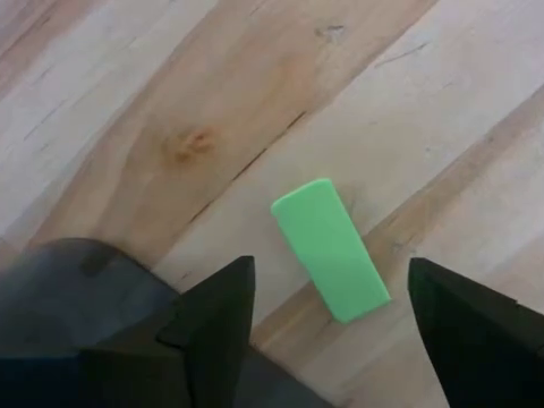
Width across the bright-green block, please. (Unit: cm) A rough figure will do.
2 cm
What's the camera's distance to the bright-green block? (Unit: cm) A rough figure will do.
13 cm
